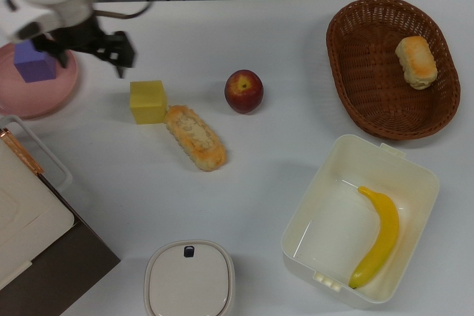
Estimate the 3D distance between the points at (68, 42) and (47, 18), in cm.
6.8
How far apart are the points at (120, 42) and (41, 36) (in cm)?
11.7
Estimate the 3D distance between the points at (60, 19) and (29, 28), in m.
0.037
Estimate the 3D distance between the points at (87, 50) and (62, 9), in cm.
12.2
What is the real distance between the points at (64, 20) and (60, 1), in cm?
3.5
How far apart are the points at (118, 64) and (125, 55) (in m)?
0.033
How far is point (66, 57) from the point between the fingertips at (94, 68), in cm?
4.5
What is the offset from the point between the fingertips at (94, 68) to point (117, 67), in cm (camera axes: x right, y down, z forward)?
4.9, 0.7, -3.4
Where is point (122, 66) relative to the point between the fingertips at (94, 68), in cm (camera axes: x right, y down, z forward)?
5.6, 0.5, -2.8
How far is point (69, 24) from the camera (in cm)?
60.1
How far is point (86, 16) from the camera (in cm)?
60.8
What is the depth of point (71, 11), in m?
0.583
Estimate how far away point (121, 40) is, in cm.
68.5
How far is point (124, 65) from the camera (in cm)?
74.4
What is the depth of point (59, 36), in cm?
63.8
